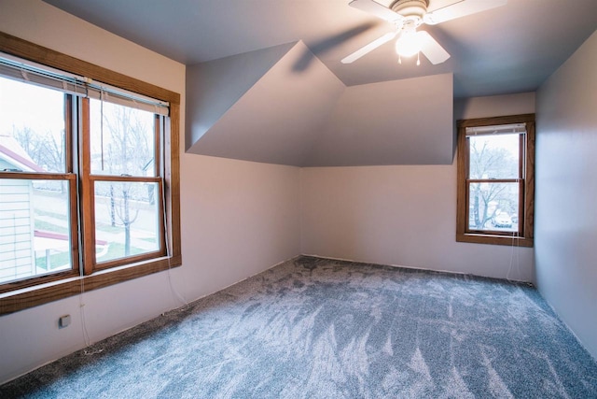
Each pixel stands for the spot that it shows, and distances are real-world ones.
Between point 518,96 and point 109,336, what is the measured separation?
508 cm

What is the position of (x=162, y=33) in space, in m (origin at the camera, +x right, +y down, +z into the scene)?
(-1.05, -1.29, 2.36)

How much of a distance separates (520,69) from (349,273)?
2999 mm

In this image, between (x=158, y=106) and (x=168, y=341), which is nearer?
(x=168, y=341)

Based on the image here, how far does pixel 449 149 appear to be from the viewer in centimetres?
390

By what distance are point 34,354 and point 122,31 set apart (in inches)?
93.8

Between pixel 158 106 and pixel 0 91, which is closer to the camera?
pixel 0 91

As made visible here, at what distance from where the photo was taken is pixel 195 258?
3.21m

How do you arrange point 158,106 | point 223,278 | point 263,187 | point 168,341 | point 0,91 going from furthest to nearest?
point 263,187, point 223,278, point 158,106, point 168,341, point 0,91

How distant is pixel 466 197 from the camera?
4145 mm

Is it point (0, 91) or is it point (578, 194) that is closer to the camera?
point (0, 91)

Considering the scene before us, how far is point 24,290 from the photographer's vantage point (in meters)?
1.98

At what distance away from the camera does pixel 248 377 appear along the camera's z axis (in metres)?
1.94

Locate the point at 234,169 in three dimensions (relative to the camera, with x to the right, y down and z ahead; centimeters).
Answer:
(-78, -37, 372)

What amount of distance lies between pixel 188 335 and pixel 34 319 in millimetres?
1020

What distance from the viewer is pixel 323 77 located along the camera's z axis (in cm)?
312

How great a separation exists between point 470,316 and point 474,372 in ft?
3.14

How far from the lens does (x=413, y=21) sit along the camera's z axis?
1.92m

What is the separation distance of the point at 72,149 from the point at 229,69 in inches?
57.0

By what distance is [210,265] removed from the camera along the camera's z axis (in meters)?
3.39

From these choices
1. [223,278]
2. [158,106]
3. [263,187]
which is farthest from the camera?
[263,187]

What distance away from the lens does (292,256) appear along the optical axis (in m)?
5.04

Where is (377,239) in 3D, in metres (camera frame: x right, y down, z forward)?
(1.22, 0.62, 4.68)
